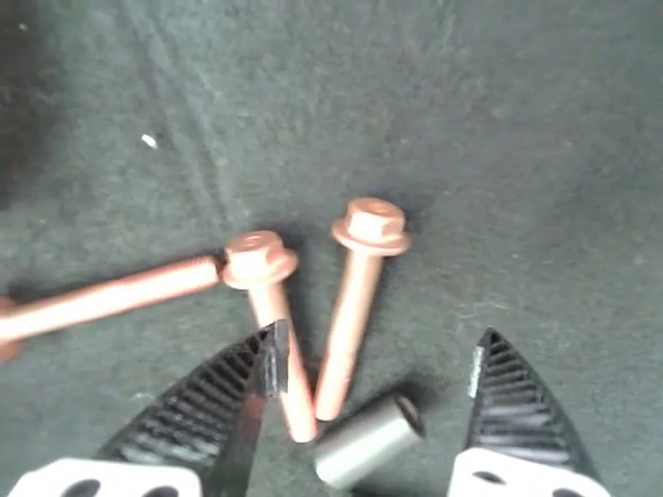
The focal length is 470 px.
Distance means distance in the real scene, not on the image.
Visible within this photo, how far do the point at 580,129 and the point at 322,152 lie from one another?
70 mm

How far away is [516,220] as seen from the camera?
13.7 cm

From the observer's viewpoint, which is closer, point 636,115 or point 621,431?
point 636,115

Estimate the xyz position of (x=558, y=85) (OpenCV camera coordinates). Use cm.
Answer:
(5.9, -4.3, 12.1)

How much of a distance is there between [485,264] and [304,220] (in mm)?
57

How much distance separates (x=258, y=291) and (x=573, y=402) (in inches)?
4.75

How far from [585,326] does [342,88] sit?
11.1 cm

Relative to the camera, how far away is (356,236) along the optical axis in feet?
0.424

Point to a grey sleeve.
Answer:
(368,444)

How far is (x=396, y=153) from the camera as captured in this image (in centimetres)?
12.7

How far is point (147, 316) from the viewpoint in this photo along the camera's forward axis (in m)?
0.144

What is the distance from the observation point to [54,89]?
0.115 meters

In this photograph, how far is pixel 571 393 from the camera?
0.549 feet

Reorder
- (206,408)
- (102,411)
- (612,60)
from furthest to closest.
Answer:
(102,411)
(612,60)
(206,408)

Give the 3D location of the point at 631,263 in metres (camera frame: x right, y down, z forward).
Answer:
(0.093, 0.004, 0.145)

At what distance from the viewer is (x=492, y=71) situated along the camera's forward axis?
11.9 cm

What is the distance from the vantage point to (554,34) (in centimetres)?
11.6

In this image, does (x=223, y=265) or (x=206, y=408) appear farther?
(x=223, y=265)
